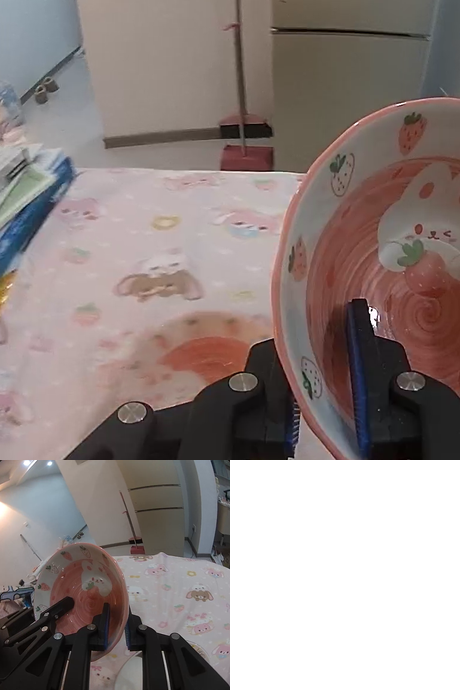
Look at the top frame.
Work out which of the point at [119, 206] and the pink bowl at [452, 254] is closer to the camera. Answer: pink bowl at [452, 254]
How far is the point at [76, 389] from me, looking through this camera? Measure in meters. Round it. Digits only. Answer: 0.29
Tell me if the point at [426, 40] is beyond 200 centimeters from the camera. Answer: no
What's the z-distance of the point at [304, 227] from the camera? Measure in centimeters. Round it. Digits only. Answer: 10
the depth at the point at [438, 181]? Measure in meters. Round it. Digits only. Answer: 0.12
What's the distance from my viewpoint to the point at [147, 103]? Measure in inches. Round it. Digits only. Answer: 69
